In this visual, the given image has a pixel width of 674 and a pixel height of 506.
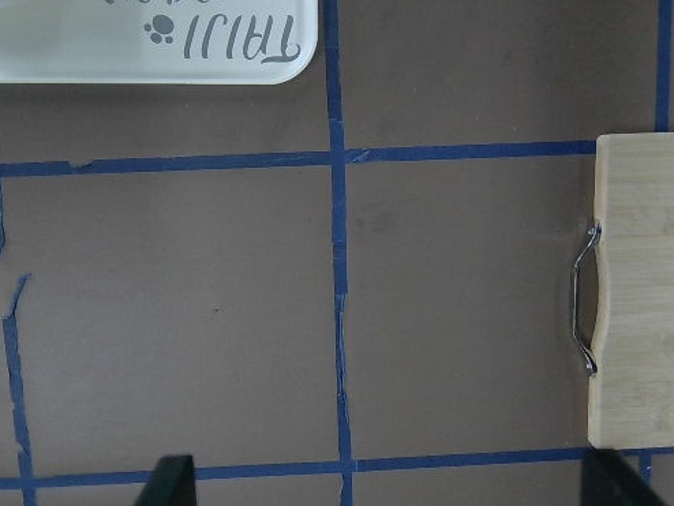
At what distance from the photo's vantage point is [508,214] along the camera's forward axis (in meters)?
0.466

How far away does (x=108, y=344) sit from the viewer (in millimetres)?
468

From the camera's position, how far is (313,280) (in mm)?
469

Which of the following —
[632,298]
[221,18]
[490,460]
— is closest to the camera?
[221,18]

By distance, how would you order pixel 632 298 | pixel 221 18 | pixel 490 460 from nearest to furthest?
pixel 221 18
pixel 632 298
pixel 490 460

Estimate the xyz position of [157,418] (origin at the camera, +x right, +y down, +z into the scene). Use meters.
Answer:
(-0.135, 0.124, 0.481)

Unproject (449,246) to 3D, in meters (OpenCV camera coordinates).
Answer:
(0.083, -0.005, 0.469)

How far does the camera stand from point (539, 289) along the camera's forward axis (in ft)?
1.563

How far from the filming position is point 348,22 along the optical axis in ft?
1.440

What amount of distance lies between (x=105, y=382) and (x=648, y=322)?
40.3cm

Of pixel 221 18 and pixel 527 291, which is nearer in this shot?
pixel 221 18

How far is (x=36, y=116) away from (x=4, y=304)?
137 millimetres

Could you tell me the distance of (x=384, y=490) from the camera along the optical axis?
500 mm

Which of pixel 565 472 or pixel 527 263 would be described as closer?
pixel 527 263

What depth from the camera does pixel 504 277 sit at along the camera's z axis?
0.474m

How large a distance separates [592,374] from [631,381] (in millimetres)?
28

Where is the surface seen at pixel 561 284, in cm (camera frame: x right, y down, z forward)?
(16.8, 2.3, 47.6)

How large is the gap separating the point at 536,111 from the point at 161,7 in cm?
27.3

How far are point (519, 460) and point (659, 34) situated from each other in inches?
13.13

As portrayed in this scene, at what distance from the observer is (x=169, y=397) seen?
0.479m

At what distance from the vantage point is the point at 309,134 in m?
0.451

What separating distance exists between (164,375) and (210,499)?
10.6 centimetres

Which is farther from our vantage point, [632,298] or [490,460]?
[490,460]
